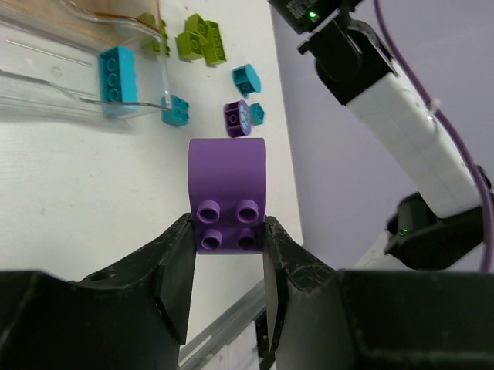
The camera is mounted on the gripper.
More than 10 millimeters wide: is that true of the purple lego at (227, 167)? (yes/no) yes
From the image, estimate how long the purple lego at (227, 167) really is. 54 millimeters
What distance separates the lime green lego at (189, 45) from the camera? 431 millimeters
